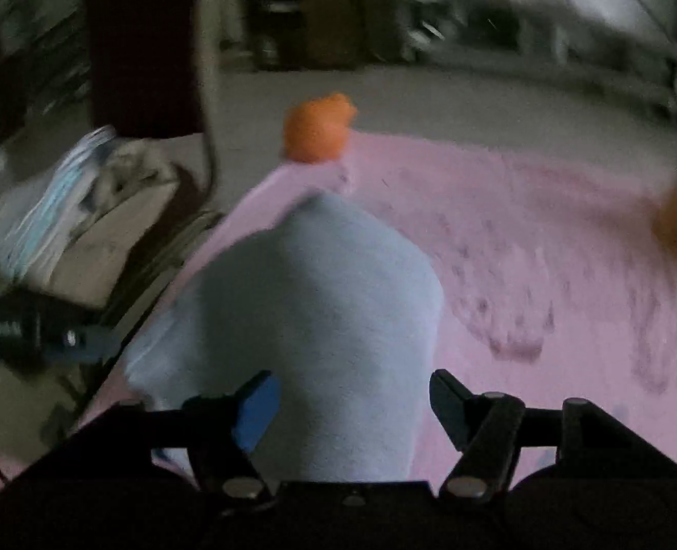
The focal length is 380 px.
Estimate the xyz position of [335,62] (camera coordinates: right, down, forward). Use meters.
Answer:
(-0.030, -1.284, 2.039)

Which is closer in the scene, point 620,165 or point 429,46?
point 620,165

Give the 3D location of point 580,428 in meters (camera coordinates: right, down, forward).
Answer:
(0.056, 0.036, 0.070)

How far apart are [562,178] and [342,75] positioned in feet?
6.373

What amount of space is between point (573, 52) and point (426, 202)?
2.041m

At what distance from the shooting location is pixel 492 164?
0.506m

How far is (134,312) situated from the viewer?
15.33 inches

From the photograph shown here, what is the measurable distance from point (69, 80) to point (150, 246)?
4267 millimetres

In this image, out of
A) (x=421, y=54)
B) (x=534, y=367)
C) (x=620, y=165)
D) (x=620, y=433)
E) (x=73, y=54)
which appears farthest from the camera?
(x=73, y=54)

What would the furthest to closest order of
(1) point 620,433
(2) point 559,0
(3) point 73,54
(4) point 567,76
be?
(3) point 73,54
(4) point 567,76
(2) point 559,0
(1) point 620,433

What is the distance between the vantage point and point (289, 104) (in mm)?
1830

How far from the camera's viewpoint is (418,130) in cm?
146.5

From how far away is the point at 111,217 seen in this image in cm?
41.1

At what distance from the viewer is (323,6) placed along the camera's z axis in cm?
179.5

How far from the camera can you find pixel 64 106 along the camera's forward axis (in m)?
3.084

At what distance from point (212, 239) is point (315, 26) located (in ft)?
6.656

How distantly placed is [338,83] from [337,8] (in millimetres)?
477

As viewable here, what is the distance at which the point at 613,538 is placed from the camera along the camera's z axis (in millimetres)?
33

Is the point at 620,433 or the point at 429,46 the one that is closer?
the point at 620,433

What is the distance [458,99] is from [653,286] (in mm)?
1603

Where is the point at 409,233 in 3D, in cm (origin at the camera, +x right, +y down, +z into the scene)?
(8.0, -4.7, 42.7)

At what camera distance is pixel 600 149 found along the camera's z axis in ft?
4.192

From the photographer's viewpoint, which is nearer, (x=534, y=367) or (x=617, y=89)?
(x=534, y=367)
